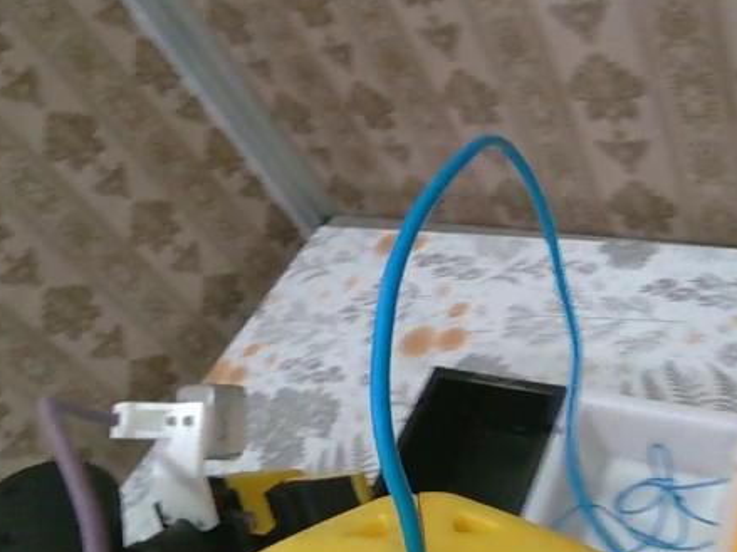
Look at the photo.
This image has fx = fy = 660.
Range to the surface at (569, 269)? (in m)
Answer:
0.638 m
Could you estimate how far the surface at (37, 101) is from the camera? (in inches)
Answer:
28.4 in
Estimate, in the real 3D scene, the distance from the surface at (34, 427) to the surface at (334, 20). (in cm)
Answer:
55.6 cm
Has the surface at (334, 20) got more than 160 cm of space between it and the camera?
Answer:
no
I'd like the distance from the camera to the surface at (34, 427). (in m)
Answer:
0.758 m
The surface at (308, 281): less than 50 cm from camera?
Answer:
no
